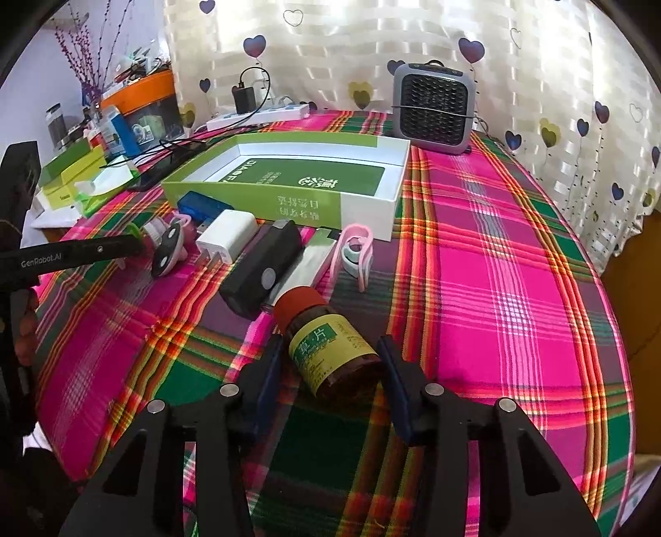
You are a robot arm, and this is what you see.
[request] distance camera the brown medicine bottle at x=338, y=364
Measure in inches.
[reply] around 3.5 in
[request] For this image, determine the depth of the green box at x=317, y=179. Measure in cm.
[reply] around 25.0 cm
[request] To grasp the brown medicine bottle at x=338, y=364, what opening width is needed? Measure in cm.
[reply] around 2.8 cm
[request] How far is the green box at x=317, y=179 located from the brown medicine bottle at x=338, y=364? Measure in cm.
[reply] around 21.0 cm
